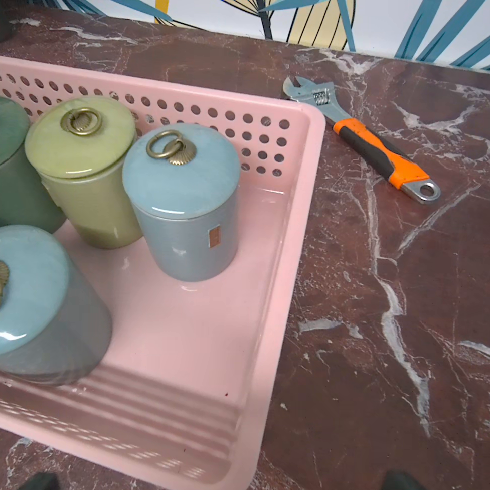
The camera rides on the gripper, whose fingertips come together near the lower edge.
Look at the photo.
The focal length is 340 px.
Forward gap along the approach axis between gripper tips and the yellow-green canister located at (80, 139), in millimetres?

approx. 188 millimetres

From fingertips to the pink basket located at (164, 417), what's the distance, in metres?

approx. 0.158 metres

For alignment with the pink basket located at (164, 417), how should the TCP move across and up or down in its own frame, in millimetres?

left by 40 millimetres, then down by 95 millimetres

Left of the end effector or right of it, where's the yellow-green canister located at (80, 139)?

left

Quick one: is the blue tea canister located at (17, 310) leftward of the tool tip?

yes

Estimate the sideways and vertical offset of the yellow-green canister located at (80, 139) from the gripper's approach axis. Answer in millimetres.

left by 95 millimetres, then up by 74 millimetres

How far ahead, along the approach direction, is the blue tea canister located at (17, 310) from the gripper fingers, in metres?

approx. 0.099 metres

